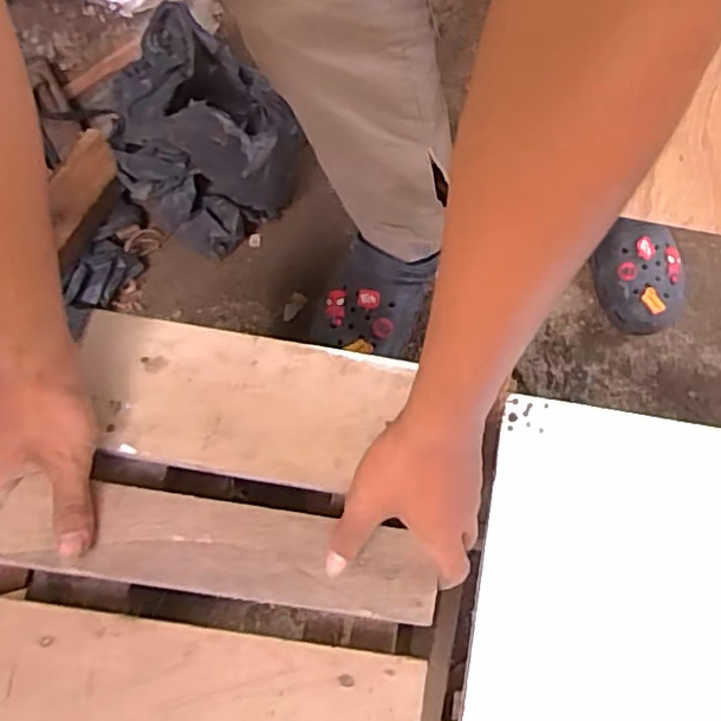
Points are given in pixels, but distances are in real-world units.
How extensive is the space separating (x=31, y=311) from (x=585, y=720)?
17.12 inches

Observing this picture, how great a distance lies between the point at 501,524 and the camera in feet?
1.668

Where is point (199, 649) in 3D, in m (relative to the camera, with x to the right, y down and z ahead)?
(-0.093, 0.171, 0.441)

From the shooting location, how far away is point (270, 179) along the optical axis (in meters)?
0.823

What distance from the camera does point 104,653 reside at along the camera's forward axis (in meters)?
0.445

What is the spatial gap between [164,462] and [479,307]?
0.293 meters

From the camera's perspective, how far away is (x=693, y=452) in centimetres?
54.2

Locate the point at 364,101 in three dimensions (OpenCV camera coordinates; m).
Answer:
(0.005, -0.211, 0.556)

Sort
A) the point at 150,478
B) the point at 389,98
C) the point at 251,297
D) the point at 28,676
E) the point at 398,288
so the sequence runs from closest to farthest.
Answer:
1. the point at 28,676
2. the point at 150,478
3. the point at 389,98
4. the point at 398,288
5. the point at 251,297

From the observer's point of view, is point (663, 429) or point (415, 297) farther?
point (415, 297)

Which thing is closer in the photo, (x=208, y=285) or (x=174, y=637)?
(x=174, y=637)

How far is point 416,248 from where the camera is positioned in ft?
2.443

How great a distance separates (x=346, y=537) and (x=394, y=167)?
13.32 inches

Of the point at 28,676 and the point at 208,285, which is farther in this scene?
the point at 208,285

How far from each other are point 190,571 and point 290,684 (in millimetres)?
93

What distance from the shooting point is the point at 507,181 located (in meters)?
0.230

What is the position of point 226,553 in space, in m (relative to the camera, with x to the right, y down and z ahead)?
(-0.082, 0.121, 0.463)

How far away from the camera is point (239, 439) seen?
49.5 cm

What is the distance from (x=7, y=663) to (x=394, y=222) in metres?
0.473

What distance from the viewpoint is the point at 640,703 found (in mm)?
477

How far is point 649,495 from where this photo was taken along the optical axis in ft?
1.746

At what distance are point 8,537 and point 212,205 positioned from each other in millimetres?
465

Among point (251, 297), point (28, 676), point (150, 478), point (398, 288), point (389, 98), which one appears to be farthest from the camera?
point (251, 297)
